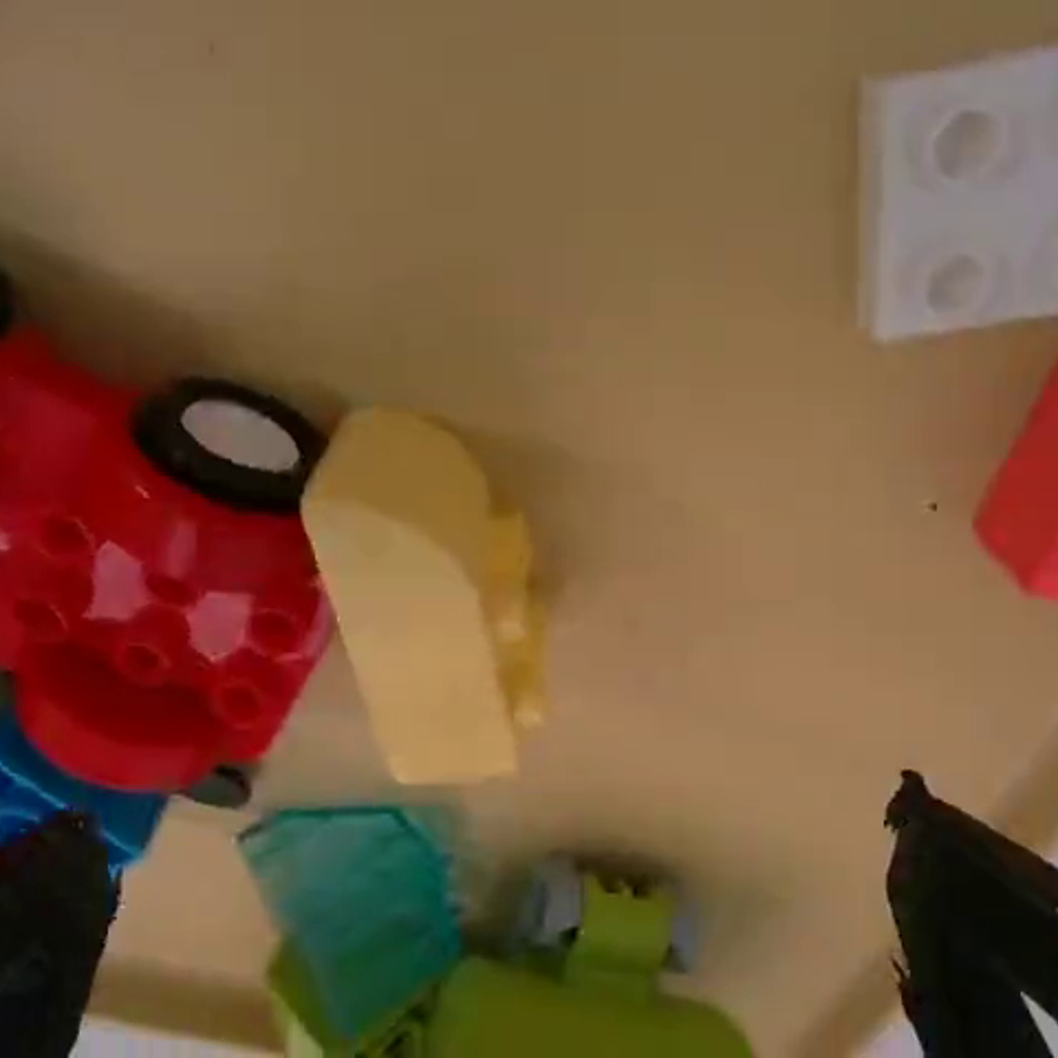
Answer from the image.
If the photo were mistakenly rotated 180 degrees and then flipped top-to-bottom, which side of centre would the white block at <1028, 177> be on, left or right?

left

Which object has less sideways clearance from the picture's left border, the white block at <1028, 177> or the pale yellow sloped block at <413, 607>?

the pale yellow sloped block

